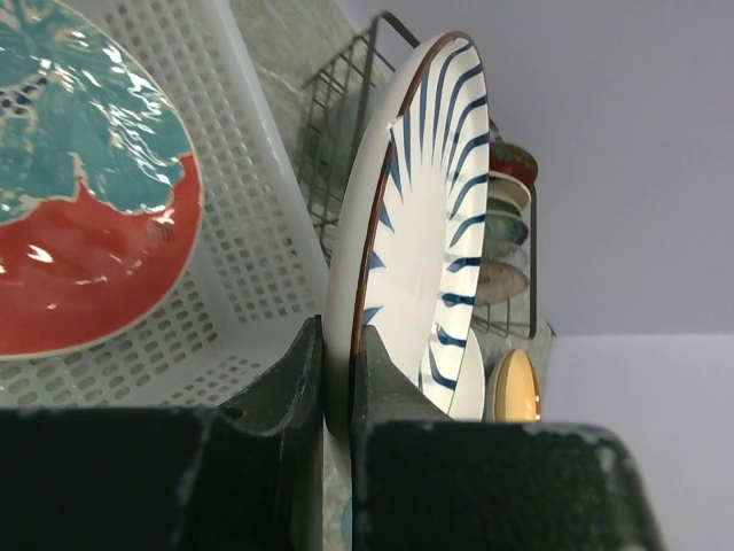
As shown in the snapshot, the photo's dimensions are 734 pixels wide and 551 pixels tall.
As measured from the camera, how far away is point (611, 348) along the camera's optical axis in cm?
97.4

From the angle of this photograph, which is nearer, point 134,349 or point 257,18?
point 134,349

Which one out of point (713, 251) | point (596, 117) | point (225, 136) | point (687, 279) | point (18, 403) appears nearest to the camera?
point (18, 403)

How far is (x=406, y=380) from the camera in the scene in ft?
0.312

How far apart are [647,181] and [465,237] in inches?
19.90

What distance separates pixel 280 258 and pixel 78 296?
13.5 cm

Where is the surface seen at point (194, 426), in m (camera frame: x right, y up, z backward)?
(-0.013, -0.011, -0.034)

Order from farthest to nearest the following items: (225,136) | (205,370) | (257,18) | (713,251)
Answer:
1. (713,251)
2. (257,18)
3. (205,370)
4. (225,136)

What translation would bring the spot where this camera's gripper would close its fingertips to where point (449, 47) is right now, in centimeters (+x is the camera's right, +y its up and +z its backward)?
(3.6, 10.2, -1.4)

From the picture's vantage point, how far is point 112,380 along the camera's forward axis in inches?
12.04

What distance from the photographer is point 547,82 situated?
1.804 ft

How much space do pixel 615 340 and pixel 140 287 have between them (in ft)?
3.231

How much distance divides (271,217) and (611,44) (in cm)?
43.5

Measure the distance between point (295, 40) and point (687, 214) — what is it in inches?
23.56

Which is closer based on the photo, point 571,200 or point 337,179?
point 337,179

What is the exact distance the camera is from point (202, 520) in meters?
0.033

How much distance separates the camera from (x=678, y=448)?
2.647 feet

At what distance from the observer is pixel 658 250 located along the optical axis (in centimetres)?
73.3

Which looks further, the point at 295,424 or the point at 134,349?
the point at 134,349

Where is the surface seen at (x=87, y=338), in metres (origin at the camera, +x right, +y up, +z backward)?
(-0.164, -0.035, -0.262)

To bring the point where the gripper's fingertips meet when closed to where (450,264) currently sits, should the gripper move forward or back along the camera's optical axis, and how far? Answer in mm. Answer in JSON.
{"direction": "forward", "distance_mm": 113}

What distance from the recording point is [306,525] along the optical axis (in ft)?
0.242

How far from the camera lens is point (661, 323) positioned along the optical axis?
895mm

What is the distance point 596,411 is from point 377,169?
984mm

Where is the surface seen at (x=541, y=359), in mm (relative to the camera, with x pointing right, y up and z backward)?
(385, -178, -976)

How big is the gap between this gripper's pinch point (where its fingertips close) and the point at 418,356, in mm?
90

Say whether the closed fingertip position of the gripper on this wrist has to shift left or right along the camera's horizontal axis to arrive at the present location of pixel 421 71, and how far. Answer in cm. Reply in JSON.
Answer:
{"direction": "right", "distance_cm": 2.3}
